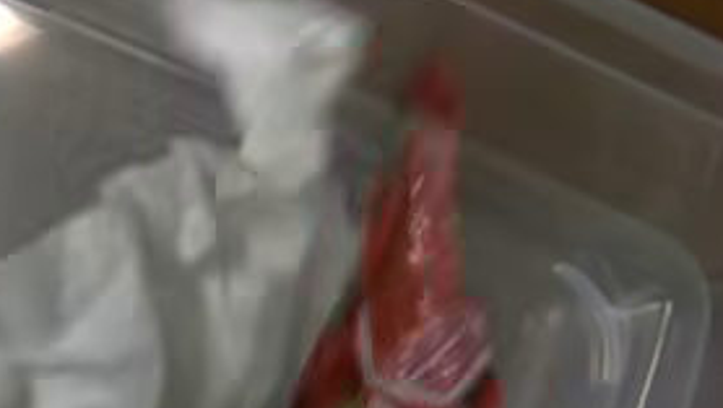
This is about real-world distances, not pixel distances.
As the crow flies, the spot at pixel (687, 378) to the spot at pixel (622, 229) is 5.3 cm.
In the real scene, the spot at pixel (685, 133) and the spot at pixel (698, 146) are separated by 0.7 cm, point to point.
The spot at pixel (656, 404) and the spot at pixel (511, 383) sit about 4.8 cm from each other.
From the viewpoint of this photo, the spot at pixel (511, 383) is 25.3 cm away.
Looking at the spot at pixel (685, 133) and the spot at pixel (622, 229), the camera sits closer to the spot at pixel (685, 133).
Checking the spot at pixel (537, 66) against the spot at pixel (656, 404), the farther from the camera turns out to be the spot at pixel (656, 404).
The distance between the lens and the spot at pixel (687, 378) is 27.3 cm.
